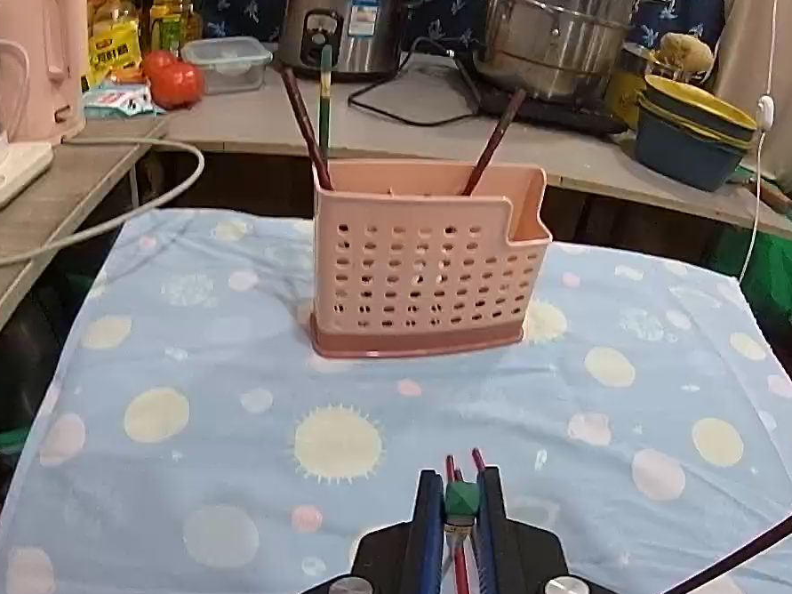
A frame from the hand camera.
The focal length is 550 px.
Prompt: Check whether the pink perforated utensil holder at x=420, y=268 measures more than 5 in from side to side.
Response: yes

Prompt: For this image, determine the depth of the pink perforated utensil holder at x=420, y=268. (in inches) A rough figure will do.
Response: around 16 in

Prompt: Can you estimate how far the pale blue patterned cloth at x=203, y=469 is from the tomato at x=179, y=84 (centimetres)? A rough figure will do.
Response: around 66 cm

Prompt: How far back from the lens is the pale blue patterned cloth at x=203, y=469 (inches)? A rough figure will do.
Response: around 13 in

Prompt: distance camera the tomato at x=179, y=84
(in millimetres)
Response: around 699 mm

